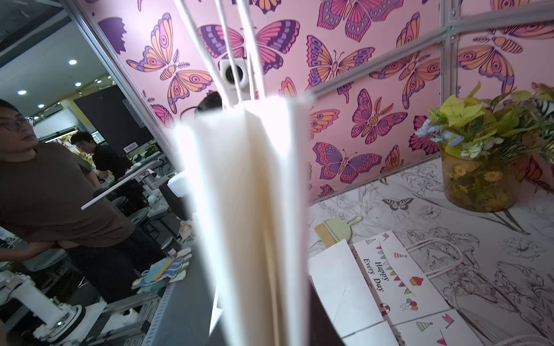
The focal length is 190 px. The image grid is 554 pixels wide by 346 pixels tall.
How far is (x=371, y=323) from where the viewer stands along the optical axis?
1.361 feet

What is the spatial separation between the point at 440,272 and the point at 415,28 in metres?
0.673

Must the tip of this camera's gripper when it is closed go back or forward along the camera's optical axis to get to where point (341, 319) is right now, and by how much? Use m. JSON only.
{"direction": "forward", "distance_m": 0.357}

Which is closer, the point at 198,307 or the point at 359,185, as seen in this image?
the point at 198,307

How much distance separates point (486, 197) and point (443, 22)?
0.506 meters

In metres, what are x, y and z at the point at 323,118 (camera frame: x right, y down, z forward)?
(0.194, -0.180, 0.741)

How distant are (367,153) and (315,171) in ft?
0.740

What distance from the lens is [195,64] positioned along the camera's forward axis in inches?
25.45

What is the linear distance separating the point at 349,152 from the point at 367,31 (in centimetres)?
39.0

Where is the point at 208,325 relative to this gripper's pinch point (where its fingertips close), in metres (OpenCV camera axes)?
(-0.190, 0.384, 0.489)

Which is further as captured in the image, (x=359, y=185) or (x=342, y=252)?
(x=359, y=185)

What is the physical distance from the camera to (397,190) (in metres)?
0.698

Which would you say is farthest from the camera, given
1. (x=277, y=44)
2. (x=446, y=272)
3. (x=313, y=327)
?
(x=277, y=44)

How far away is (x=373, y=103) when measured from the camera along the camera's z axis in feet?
2.374

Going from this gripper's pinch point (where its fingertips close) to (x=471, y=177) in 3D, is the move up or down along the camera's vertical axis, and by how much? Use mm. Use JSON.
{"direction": "up", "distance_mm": 31}

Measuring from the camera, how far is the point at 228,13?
0.594m

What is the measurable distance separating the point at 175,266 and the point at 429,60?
47.54 inches

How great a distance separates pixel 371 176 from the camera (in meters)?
0.860

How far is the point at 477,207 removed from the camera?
52.4 cm

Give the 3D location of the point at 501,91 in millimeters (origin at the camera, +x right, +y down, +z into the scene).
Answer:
(646, -204, 546)

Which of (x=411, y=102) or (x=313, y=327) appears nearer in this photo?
(x=313, y=327)

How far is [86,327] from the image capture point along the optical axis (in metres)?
0.719

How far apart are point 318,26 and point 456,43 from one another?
44.3 centimetres

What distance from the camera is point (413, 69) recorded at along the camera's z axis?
2.223ft

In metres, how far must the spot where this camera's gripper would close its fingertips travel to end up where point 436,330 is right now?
0.496

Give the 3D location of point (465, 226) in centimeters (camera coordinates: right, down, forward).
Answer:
(50.9, 14.0, 51.1)

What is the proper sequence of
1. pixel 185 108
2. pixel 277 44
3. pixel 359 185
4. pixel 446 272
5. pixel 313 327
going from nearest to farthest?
pixel 313 327, pixel 446 272, pixel 277 44, pixel 185 108, pixel 359 185
